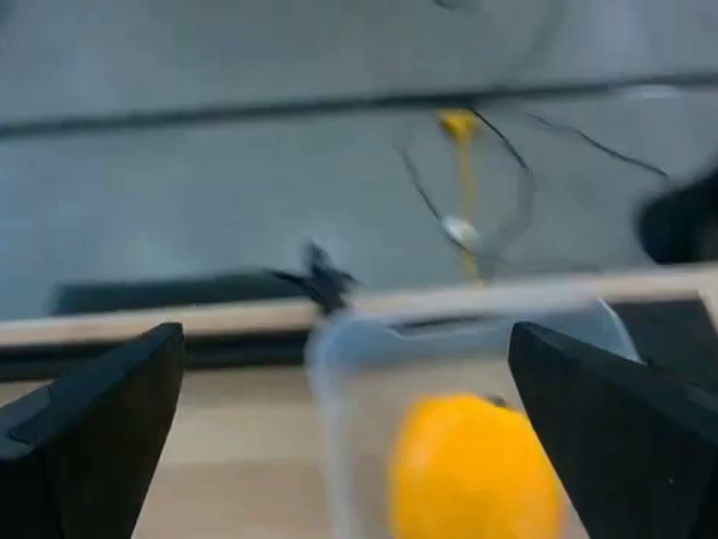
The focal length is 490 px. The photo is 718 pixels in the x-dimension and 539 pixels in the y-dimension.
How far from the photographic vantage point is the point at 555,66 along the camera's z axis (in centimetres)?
174.9

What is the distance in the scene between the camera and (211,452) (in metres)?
0.277

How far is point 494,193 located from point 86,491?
148.6 centimetres

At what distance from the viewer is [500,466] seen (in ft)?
0.696

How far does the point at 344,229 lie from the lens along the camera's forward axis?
1.401 metres

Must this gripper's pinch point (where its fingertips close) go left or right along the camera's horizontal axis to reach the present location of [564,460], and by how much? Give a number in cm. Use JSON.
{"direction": "right", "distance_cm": 3.7}

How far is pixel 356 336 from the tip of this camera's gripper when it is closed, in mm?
179

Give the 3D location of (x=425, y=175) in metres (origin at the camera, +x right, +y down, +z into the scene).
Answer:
(0.198, -0.284, 1.501)

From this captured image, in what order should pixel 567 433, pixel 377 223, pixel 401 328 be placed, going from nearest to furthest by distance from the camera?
pixel 567 433 < pixel 401 328 < pixel 377 223

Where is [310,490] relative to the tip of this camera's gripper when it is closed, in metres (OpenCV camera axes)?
(-0.028, 0.105, 0.160)

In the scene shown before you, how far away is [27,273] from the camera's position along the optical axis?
1.321 metres

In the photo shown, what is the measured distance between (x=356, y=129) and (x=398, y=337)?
4.605ft

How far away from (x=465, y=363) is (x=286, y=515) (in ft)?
0.448

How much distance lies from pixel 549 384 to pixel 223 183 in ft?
4.914

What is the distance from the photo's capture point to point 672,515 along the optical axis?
0.230 ft

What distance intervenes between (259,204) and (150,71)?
2.619 feet

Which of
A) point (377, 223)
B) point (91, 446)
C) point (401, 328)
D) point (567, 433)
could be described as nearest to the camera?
point (91, 446)

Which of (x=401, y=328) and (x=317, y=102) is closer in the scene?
(x=401, y=328)

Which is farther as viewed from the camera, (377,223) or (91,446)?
(377,223)

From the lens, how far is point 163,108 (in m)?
1.660

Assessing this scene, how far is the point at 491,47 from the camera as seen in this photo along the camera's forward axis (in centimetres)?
180.5

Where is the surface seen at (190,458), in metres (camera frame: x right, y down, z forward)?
(-0.099, 0.111, 0.275)

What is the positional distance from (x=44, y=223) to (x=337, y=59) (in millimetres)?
1154

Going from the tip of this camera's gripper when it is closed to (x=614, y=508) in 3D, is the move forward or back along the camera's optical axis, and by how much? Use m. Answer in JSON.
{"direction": "back", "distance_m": 0.029}

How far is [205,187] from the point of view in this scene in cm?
148.0

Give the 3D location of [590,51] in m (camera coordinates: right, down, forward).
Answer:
(0.812, -0.771, 1.787)

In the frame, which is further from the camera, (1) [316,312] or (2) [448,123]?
(2) [448,123]
